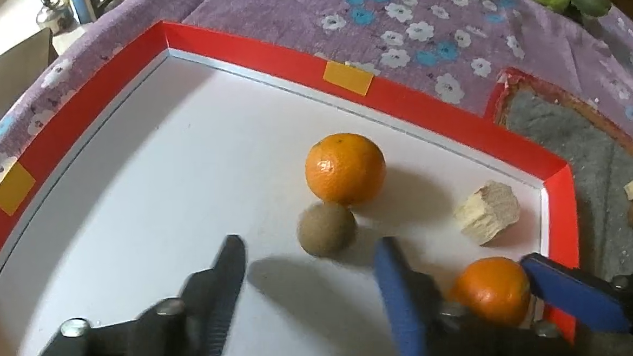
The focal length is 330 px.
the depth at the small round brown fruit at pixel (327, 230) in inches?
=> 4.8in
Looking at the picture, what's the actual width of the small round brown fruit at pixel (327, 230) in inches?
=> 0.9in
